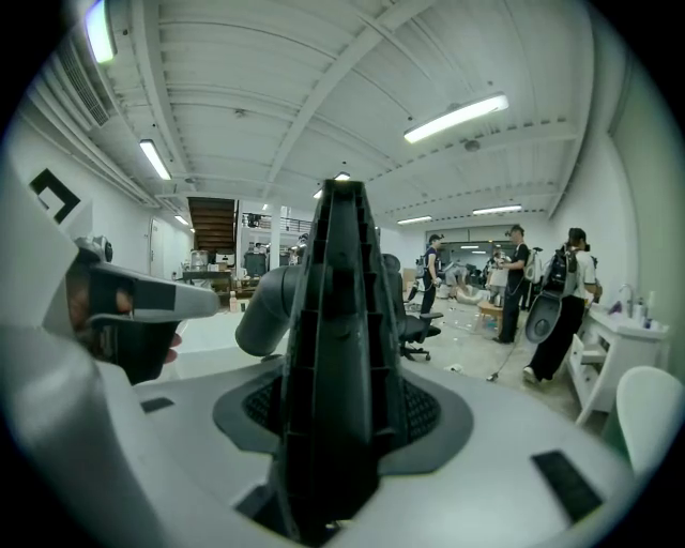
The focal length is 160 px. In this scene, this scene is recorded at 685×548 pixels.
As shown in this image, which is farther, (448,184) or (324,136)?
(448,184)

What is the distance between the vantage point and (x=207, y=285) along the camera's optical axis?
3110 mm

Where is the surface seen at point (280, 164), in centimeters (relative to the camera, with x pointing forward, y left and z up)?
(222.5, 103.4, 184.9)

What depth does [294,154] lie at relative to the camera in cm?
228.4

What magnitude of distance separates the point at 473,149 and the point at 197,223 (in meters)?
6.017

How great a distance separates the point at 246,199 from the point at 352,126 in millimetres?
3021

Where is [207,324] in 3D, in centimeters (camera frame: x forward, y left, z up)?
(101.9, 107.9, -37.4)

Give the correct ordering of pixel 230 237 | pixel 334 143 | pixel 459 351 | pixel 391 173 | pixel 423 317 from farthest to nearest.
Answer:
pixel 230 237, pixel 391 173, pixel 334 143, pixel 459 351, pixel 423 317

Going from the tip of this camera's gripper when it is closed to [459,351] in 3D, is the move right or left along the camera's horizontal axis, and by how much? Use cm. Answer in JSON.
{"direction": "right", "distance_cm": 148.5}

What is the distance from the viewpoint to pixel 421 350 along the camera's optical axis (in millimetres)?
1638

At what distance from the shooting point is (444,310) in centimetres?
357.1

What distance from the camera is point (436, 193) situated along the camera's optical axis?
3330mm

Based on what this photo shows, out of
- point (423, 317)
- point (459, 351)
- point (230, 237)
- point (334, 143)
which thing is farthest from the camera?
point (230, 237)

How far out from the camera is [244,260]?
3923mm

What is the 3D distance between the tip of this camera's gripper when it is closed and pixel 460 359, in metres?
2.182

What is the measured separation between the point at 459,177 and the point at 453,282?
3070 mm

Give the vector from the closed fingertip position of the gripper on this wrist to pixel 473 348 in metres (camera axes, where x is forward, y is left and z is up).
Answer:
(1.623, -1.749, -0.905)

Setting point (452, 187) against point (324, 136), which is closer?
point (324, 136)

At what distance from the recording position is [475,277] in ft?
14.724

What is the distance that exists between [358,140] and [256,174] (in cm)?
220.8

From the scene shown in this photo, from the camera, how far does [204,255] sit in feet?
12.002

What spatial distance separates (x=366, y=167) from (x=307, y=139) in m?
1.209

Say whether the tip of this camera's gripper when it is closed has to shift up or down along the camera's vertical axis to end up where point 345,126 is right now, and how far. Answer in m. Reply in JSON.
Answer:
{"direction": "up", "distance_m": 2.053}

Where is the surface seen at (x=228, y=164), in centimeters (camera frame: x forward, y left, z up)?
(225.4, 215.1, 210.4)

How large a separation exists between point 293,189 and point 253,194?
1.031m

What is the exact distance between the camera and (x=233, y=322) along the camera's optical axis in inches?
44.48

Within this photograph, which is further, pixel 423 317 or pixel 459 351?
pixel 459 351
